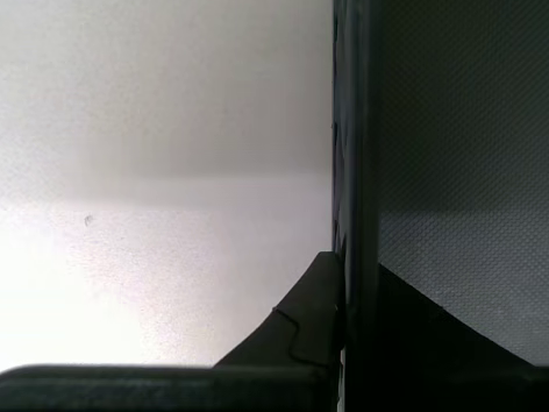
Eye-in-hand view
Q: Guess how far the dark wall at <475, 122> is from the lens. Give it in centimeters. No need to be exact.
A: 12 centimeters
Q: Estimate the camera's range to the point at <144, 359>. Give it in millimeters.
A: 147 millimeters
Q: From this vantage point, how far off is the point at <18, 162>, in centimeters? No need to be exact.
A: 13 centimeters
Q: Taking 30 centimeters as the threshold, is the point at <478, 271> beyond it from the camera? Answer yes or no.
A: No
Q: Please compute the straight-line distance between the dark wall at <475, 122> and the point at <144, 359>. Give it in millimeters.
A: 122 millimeters
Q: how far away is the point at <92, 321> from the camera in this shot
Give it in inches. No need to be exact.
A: 6 inches
